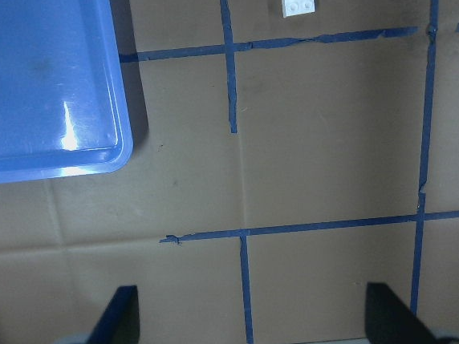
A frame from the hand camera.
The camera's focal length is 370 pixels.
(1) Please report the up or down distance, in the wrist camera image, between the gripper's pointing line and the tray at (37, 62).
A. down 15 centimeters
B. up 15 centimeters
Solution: B.
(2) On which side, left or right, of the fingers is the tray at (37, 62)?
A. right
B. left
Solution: B.
